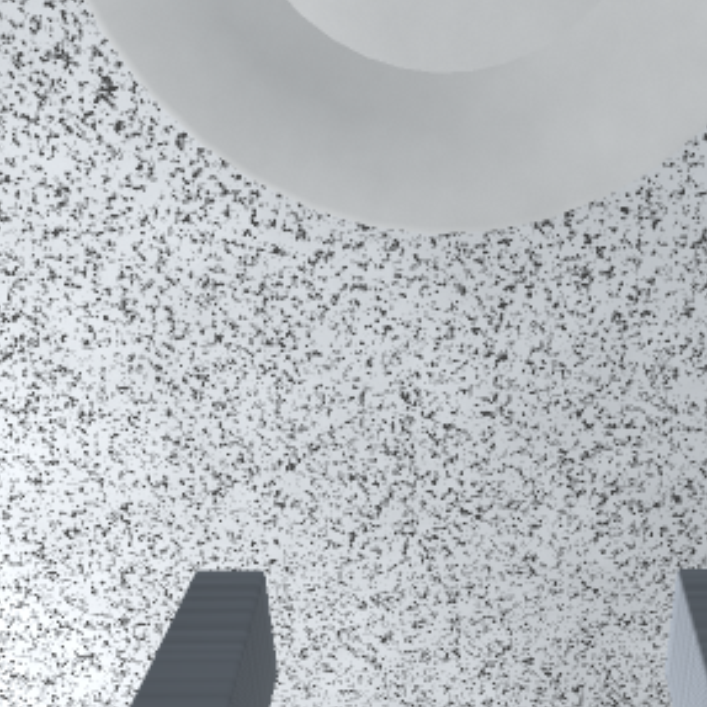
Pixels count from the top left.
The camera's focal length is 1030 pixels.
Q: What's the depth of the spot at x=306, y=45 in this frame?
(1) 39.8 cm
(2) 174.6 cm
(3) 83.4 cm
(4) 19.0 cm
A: 1
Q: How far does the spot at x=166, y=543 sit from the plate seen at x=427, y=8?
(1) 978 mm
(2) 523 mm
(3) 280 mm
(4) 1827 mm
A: 3
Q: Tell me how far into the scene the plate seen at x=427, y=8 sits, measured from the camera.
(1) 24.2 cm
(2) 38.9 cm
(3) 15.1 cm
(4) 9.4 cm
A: 2
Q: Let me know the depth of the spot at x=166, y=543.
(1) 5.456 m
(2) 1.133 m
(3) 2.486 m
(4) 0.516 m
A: 4
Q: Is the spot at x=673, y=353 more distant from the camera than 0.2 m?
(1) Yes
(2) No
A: 1
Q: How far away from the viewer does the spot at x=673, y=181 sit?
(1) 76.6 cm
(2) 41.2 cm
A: 2
